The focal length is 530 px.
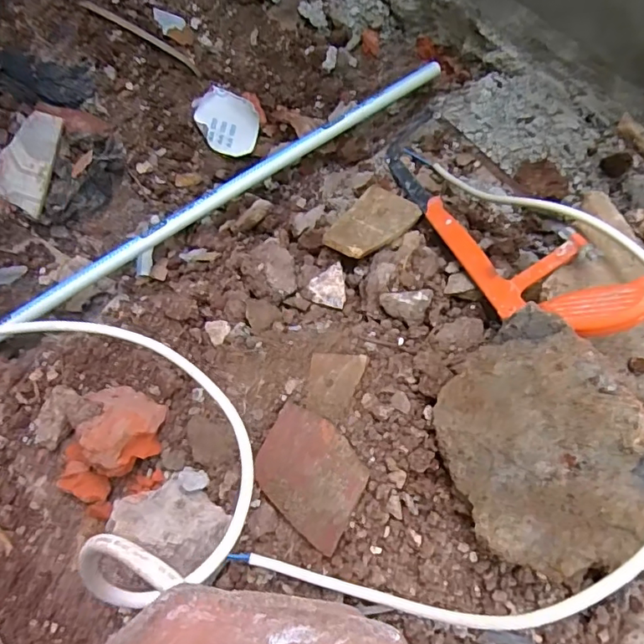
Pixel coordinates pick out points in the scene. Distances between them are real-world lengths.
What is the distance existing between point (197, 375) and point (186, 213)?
1.137 ft

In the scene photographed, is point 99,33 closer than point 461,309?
No

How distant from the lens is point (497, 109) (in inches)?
30.43

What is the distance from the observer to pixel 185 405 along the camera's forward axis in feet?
1.762

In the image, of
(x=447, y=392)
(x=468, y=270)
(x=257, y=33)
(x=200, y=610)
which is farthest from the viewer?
(x=257, y=33)

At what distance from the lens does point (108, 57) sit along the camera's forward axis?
2.496ft

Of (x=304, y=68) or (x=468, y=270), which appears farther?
(x=304, y=68)

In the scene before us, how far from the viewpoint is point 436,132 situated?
78.1 cm

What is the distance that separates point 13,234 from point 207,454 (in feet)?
1.499

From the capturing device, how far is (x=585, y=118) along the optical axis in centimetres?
73.6

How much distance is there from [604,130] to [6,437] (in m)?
0.844

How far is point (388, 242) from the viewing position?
1.958 ft

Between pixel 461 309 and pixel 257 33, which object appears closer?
pixel 461 309

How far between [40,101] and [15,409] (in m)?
0.433

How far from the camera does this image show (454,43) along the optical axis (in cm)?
85.6

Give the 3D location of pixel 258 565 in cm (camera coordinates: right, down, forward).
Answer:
(-5.7, 21.7, 47.1)

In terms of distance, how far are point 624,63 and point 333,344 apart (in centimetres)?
50.9

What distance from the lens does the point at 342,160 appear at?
82.7 cm

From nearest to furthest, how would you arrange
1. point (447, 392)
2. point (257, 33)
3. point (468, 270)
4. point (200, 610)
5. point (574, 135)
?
point (200, 610)
point (447, 392)
point (468, 270)
point (574, 135)
point (257, 33)

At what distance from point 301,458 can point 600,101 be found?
616 mm

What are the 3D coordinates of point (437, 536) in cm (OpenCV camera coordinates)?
(10.2, 19.0, 46.9)

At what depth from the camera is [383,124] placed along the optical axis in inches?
34.76

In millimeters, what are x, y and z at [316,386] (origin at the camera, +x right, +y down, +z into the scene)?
(-5, 64, 518)
